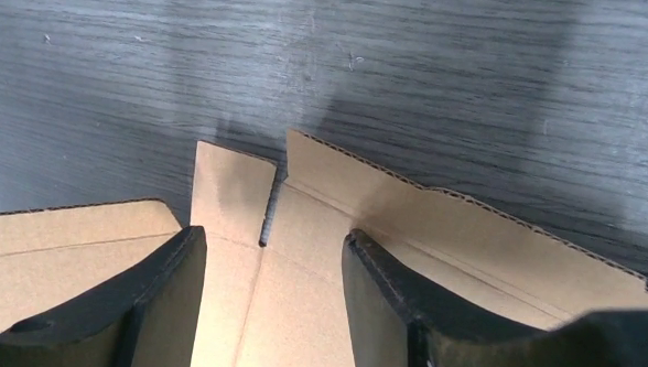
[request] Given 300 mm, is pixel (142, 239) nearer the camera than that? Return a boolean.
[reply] True
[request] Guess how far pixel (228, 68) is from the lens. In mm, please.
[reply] 140 mm
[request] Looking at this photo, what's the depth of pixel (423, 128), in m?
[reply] 0.126 m
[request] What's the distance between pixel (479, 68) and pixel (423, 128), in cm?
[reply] 2.0 cm
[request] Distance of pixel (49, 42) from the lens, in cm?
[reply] 16.4 cm
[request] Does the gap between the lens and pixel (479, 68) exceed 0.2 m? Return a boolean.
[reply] False
